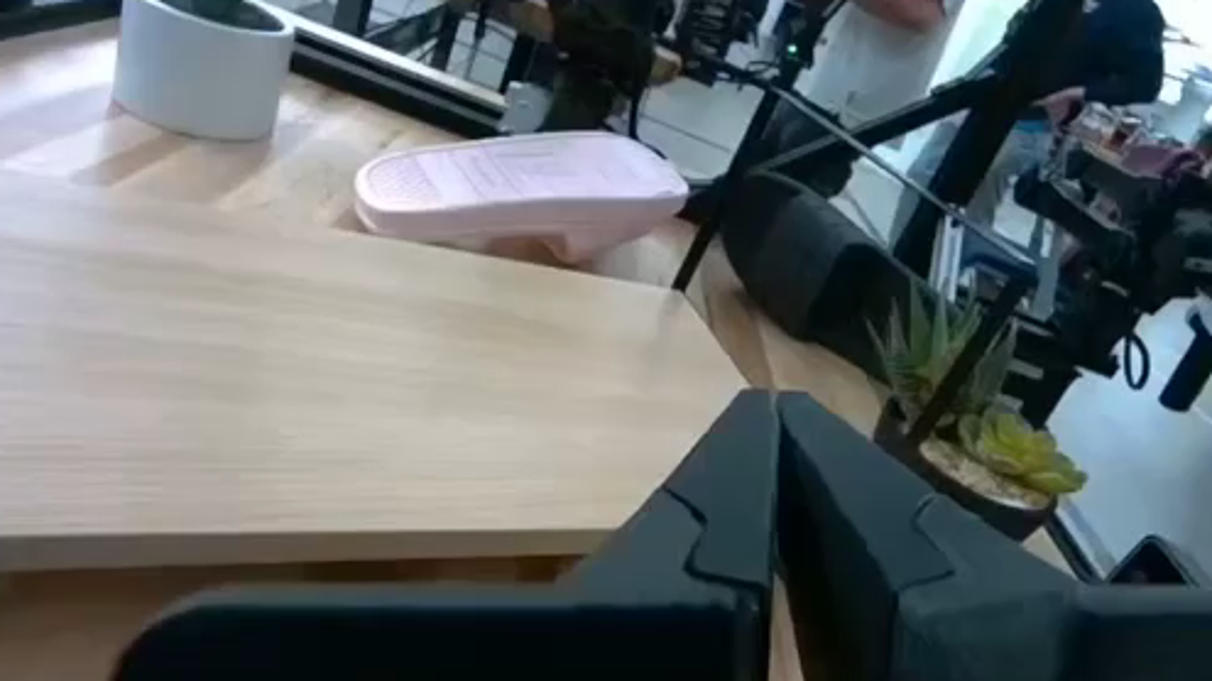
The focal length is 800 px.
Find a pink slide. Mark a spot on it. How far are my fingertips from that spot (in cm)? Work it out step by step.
Where the fingertips would meet: pixel (789, 432), depth: about 11.0 cm
Pink slide: pixel (576, 189), depth: about 53.7 cm
Ahead = object depth - fingertip depth = 53.7 - 11.0 = 42.7 cm
Right of the fingertips: about -10.4 cm
Down from the fingertips: about -8.9 cm
Distance = sqrt(ahead^2 + right^2 + down^2) = sqrt(42.7^2 + (-10.4)^2 + (-8.9)^2) = 44.8 cm
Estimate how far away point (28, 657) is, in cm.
21.0
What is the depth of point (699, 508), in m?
0.071
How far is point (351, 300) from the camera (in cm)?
33.5
